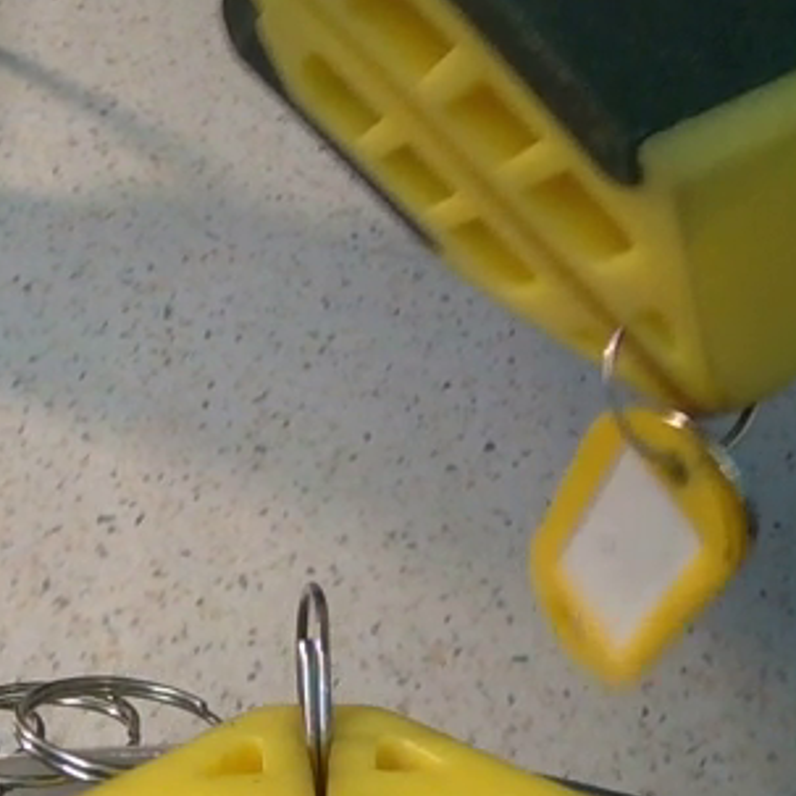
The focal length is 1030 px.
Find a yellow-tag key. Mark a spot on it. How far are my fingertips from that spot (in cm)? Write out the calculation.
Where the fingertips would meet: at (324, 763), depth ≈ 9.3 cm
Yellow-tag key: at (639, 542), depth ≈ 11.2 cm
Ahead = object depth - fingertip depth = 11.2 - 9.3 = 1.9 cm
Right of the fingertips ≈ 3.5 cm
Down from the fingertips ≈ -1.7 cm
Distance = sqrt(ahead^2 + right^2 + down^2) = sqrt(1.9^2 + 3.5^2 + (-1.7)^2) = 4.3 cm
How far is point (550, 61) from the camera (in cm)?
7.4
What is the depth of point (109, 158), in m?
0.42
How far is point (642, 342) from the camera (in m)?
0.10
